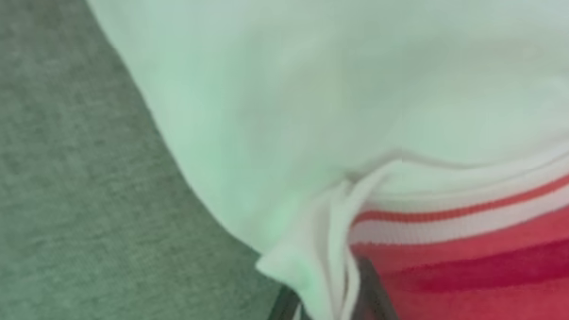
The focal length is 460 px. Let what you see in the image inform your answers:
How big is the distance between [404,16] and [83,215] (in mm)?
62

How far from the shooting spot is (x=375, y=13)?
0.076 metres

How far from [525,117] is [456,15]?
2.5cm

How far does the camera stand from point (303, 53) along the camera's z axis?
7.6 centimetres

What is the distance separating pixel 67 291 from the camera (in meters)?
0.085

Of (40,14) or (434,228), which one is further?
(434,228)

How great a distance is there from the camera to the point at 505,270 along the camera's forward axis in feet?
0.327

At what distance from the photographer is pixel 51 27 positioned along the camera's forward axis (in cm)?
7.3

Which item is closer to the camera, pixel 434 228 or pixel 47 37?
pixel 47 37

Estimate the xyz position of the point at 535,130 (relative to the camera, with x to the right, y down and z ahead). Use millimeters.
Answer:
(49, -6, 87)

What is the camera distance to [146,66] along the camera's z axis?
7.6cm

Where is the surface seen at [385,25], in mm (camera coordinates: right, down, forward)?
(16, -21, 77)

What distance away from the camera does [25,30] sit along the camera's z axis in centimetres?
7.2

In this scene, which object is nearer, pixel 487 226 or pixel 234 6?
pixel 234 6

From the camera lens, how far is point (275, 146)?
80mm

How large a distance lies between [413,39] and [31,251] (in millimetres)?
73

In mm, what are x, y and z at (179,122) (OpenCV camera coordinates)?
(-16, -6, 78)

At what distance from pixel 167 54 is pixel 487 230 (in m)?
0.072

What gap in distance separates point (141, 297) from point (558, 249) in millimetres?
92

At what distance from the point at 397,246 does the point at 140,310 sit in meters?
0.053

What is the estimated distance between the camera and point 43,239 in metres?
0.081
